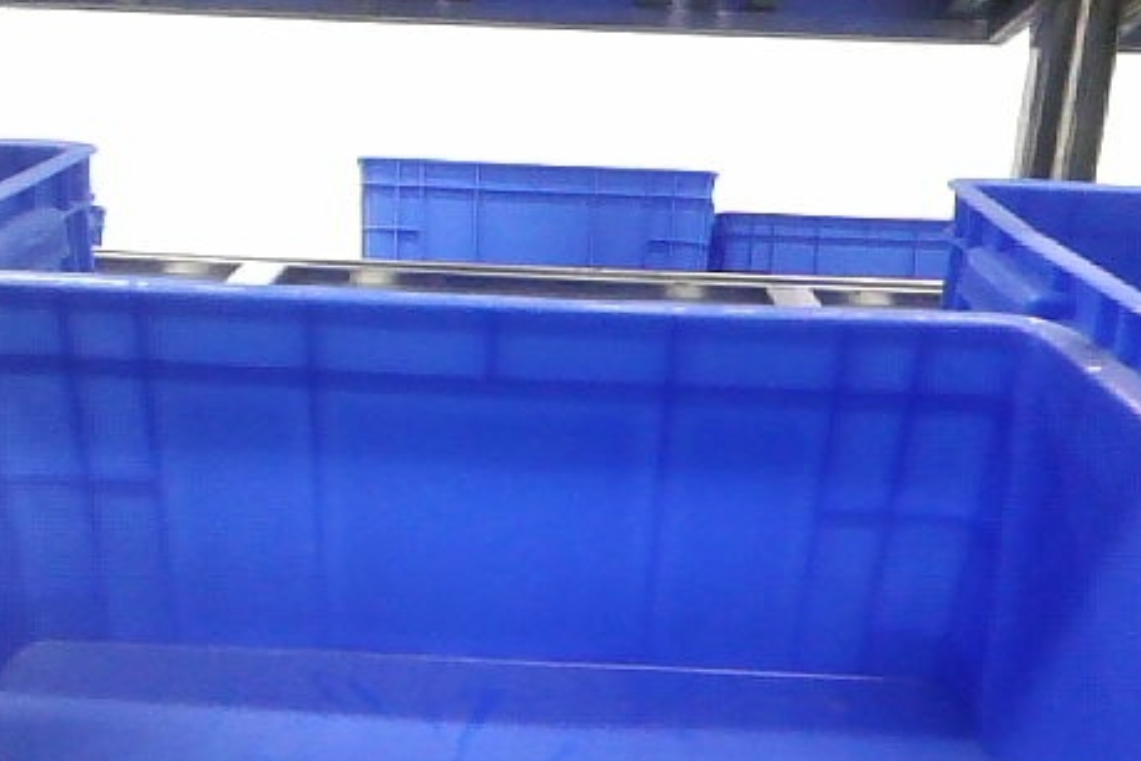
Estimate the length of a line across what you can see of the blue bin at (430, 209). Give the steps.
Real span ≈ 42.3 cm
Edge pixels: (364, 208), (711, 221)
Span in the image = sqrt((711 - 364)^2 + (221 - 208)^2) = 347 px
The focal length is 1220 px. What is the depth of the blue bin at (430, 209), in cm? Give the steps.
Depth = focal length * real span / span in the image = 1220 * 42.3 / 347 = 148.7 cm
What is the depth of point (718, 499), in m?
0.493
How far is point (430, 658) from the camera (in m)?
0.528
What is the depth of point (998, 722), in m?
0.471
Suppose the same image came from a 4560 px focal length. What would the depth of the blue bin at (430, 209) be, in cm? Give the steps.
Depth = focal length * real span / span in the image = 4560 * 42.3 / 347 = 555.9 cm
